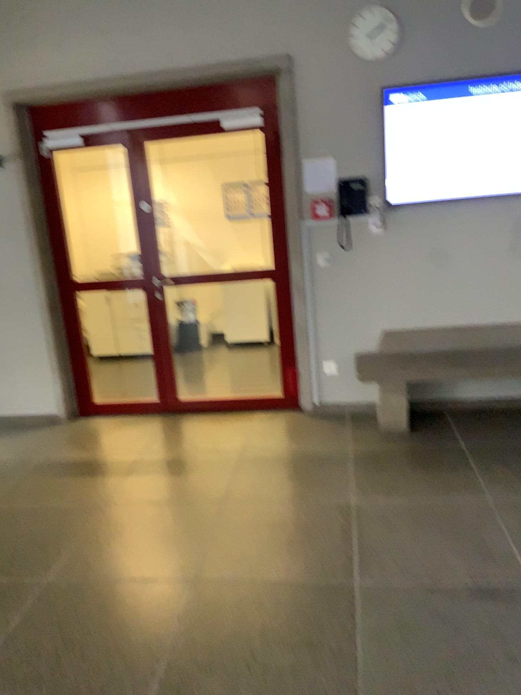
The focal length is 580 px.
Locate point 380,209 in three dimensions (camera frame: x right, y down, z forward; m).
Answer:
(0.82, -0.88, 3.91)

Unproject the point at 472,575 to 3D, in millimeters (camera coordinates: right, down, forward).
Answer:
(883, 977, 2402)

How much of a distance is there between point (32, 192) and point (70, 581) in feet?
9.46

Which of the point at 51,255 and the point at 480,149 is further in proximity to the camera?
the point at 51,255

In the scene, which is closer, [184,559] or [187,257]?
[184,559]

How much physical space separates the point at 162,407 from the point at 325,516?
198 centimetres

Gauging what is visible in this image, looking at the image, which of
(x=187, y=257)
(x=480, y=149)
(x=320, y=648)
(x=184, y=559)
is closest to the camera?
(x=320, y=648)

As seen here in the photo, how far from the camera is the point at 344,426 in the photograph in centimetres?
414

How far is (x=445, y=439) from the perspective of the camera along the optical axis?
375 centimetres

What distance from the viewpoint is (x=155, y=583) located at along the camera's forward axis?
99.6 inches

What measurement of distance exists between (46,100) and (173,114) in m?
0.94

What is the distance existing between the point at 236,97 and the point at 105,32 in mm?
991

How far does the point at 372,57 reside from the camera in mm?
3736

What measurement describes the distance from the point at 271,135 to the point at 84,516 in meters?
2.73

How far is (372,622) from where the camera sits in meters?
2.18

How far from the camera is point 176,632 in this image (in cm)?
221

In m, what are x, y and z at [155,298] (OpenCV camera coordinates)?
(-0.80, -0.31, 4.42)

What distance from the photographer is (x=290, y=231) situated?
4121 mm

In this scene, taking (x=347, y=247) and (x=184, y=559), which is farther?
(x=347, y=247)

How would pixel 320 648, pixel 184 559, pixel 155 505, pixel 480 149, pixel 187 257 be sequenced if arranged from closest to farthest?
pixel 320 648, pixel 184 559, pixel 155 505, pixel 480 149, pixel 187 257

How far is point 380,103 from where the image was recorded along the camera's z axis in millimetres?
3766

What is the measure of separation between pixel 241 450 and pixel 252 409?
724 mm

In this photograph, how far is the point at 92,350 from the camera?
15.9ft
